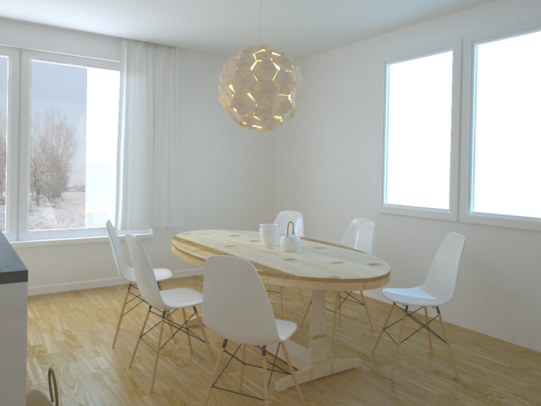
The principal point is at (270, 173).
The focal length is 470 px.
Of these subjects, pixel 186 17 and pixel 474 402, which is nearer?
pixel 474 402

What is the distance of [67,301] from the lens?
4518mm

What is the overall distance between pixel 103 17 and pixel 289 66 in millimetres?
2164

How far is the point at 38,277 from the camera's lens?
473 cm

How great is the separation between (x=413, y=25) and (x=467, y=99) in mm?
977

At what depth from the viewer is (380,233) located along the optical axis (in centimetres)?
476

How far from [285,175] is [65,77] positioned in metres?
2.84

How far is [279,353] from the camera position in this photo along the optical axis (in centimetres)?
321

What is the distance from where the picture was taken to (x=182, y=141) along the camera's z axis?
18.3ft

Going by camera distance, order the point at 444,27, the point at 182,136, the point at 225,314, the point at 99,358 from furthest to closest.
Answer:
1. the point at 182,136
2. the point at 444,27
3. the point at 99,358
4. the point at 225,314

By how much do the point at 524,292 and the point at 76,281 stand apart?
4217 mm

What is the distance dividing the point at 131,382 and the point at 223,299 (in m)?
1.08

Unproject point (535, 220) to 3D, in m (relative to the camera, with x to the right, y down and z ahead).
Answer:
(1.96, 0.35, 3.47)

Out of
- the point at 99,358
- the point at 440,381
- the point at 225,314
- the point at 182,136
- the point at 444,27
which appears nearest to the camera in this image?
the point at 225,314

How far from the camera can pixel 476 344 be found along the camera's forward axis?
3588 mm

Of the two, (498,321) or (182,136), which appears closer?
(498,321)

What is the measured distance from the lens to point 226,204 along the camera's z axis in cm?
593

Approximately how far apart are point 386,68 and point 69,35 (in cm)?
327

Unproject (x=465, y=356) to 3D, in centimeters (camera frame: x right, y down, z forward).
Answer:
(140, 131, 336)

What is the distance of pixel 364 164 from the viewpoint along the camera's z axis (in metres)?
4.96

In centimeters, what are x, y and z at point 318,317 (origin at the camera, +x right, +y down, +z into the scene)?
(30, 91, 297)

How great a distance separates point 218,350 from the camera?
3371 mm

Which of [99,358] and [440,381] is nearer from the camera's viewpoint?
[440,381]
